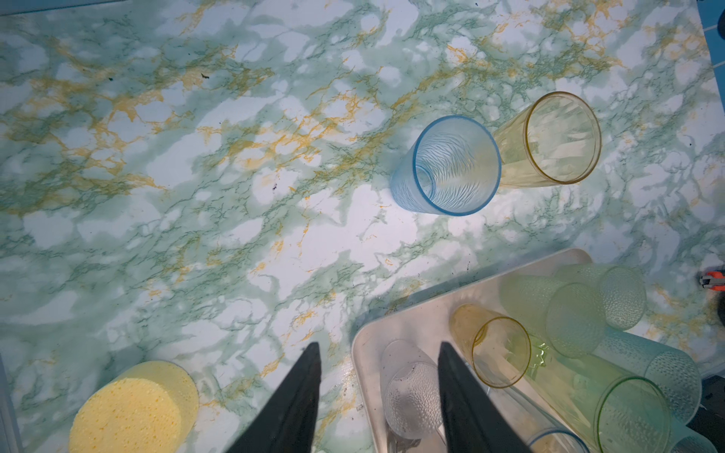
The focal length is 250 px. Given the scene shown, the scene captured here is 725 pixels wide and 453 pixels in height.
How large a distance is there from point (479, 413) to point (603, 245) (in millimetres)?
476

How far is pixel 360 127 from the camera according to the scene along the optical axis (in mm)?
350

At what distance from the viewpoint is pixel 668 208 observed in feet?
1.401

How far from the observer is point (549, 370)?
0.295 metres

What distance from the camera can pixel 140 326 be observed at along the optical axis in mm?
298

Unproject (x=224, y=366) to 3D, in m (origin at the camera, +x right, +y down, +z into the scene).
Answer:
(-0.189, 0.179, 0.311)

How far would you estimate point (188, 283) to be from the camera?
30.8cm

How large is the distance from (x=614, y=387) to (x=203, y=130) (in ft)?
1.670

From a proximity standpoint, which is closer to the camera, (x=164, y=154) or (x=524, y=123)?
(x=524, y=123)

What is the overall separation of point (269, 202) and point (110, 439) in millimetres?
272

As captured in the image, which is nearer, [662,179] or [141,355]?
[141,355]

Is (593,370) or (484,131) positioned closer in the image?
(484,131)

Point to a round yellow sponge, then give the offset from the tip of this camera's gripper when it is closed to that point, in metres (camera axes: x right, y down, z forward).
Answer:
(133,408), offset (-0.253, 0.141, 0.169)

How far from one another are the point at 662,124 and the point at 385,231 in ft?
1.679

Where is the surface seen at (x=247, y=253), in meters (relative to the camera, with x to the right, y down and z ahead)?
(-0.166, 0.051, 0.320)

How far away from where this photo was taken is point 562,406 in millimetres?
268

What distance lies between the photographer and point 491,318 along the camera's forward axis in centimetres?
28.4

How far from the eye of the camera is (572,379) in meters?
0.267
